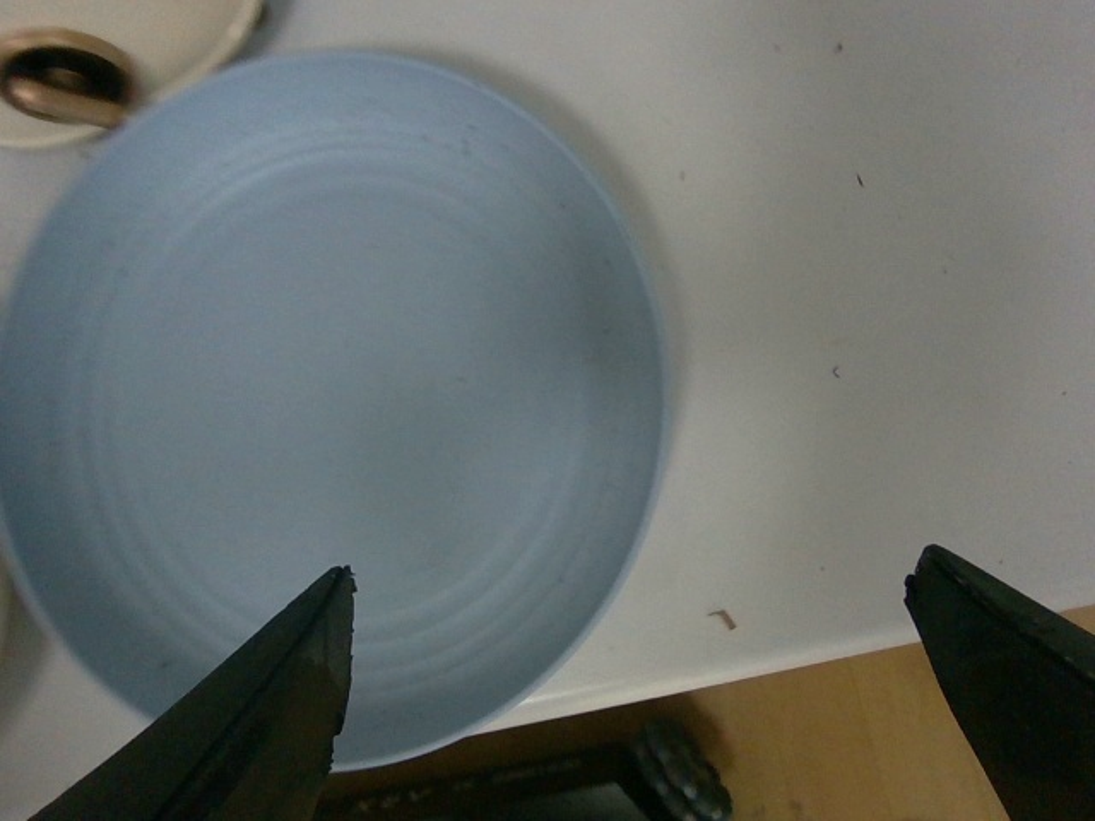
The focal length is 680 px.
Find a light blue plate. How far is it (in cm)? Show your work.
Position in the image: (332, 320)
Opposite edges: (10, 312), (652, 489)
Apparent span = √((652 - 10)² + (489 - 312)²) = 666 px
True span ≈ 22.2 cm
Distance from the camera = focal length × true span / apparent span = 680 × 22.2 / 666 = 22.7 cm
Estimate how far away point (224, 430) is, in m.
0.24
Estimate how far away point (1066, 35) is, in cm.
22.7
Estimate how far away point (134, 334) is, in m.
0.25
